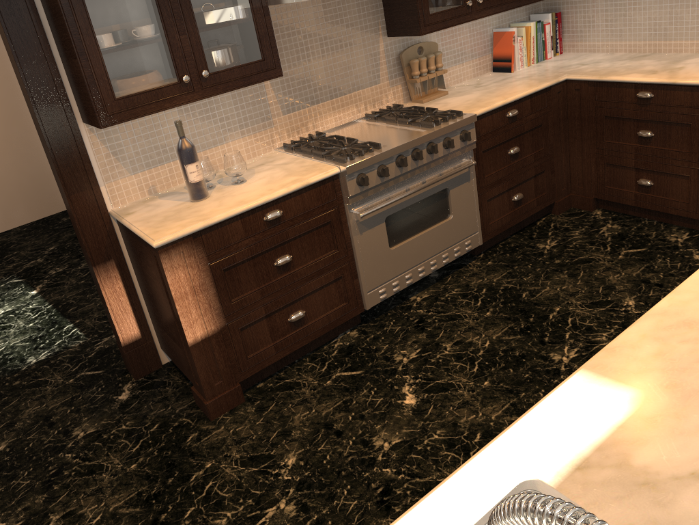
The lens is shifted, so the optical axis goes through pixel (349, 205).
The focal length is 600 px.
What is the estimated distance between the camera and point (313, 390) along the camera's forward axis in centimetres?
281

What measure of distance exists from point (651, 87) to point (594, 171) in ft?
2.22

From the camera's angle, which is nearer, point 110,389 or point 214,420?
point 214,420

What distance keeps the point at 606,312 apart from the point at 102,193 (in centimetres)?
251

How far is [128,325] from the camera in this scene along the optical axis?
3059 mm

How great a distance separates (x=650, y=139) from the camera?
11.6ft

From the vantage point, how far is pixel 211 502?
231 cm

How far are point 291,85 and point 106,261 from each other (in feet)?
4.40

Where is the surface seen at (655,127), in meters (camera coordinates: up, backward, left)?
(0.45, -3.48, -1.77)

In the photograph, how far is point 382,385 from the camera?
9.06 ft

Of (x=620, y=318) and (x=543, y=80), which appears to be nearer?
(x=620, y=318)

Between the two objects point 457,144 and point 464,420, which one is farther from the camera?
point 457,144

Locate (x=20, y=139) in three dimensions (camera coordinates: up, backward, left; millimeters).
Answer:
(625, -5746, 3140)

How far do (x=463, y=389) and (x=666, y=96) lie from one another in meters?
2.03

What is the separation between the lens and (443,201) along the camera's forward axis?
3.38 metres

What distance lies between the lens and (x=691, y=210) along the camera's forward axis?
137 inches

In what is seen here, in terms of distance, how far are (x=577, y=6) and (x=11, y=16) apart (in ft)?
11.6

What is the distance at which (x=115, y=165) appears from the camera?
9.40ft

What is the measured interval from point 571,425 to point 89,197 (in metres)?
2.38

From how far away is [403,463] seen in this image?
2.31 m

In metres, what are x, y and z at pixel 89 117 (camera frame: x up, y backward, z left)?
(0.38, -2.61, 1.13)

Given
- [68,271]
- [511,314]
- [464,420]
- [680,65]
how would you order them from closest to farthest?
[464,420] < [511,314] < [680,65] < [68,271]

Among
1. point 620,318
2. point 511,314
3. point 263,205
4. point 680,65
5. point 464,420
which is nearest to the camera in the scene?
point 464,420
